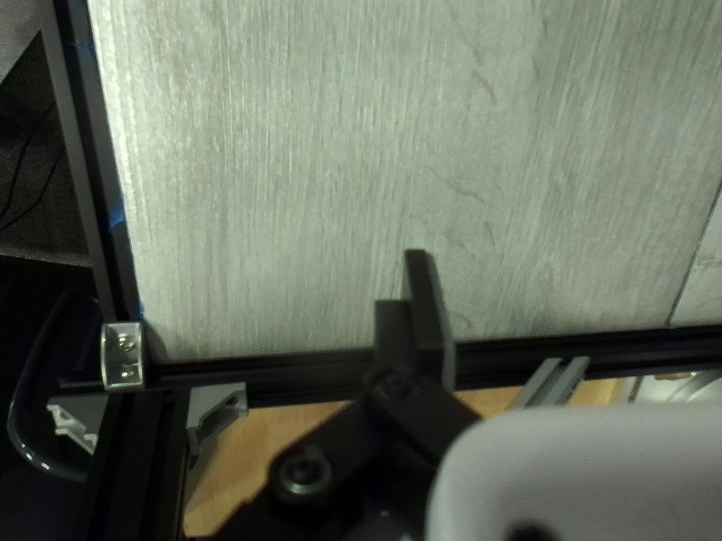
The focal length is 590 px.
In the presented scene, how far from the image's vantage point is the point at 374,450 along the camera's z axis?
10.2 cm

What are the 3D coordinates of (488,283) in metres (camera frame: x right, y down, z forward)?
(0.070, 0.007, 0.326)

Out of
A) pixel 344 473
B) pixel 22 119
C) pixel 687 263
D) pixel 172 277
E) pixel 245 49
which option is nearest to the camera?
pixel 344 473

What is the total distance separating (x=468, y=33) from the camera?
0.25 meters

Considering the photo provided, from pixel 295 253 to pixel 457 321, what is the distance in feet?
0.34

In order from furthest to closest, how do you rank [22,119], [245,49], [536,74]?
[22,119] > [536,74] > [245,49]

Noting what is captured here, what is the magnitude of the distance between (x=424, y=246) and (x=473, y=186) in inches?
1.56

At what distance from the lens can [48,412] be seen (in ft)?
1.02

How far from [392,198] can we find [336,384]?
106mm

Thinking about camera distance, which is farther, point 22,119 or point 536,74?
point 22,119

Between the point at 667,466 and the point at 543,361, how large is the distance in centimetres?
27.6

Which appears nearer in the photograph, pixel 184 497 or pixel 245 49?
pixel 245 49

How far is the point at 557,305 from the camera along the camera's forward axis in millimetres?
342

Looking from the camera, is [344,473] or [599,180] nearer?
[344,473]

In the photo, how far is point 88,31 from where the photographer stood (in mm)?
233

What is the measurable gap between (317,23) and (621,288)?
0.743ft

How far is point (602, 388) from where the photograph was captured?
1.232 ft

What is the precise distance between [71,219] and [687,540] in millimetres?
1283

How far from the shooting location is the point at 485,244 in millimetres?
312

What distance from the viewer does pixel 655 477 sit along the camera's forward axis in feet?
0.24

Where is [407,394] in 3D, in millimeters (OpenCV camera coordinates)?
(8, 22, 106)

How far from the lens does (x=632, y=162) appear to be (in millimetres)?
300

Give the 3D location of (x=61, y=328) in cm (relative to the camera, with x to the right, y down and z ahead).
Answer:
(-19.4, 3.8, 38.8)
